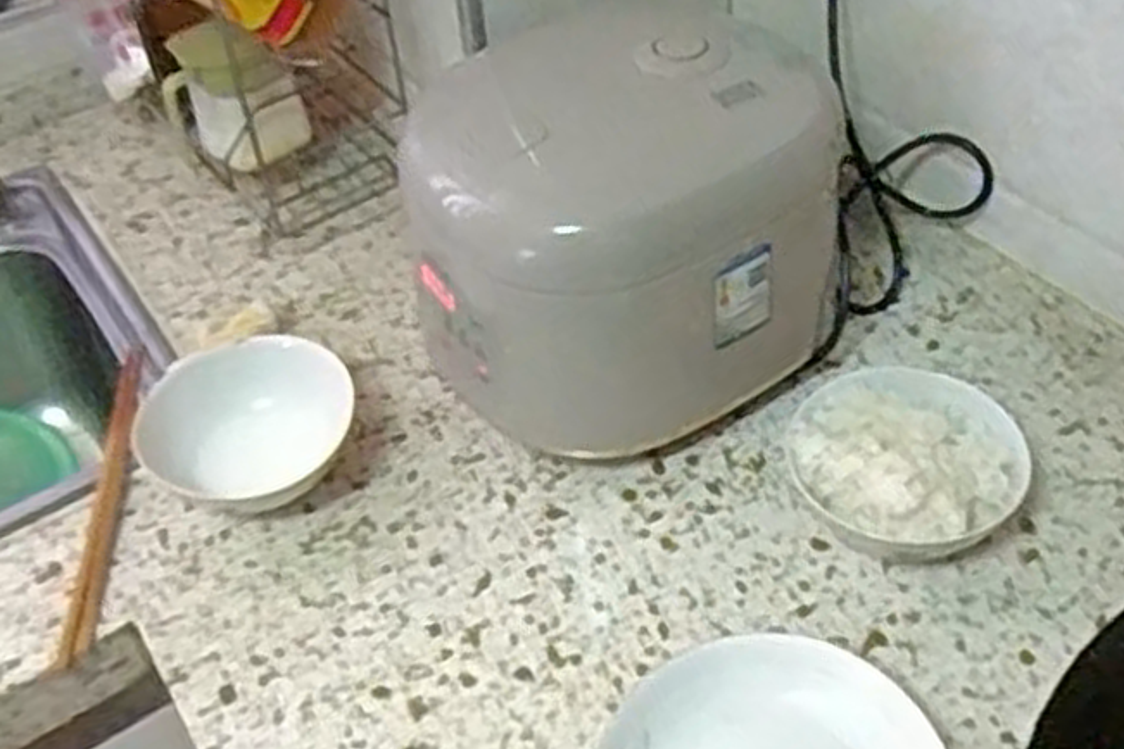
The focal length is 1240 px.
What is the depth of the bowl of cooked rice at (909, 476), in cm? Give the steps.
Endpoints: (785, 462), (1033, 462)
Actual span ~ 14.7 cm
Span in pixels = 1033 - 785 = 248 px
Distance = focal length * actual span / span in pixels = 1240 * 14.7 / 248 = 73.5 cm
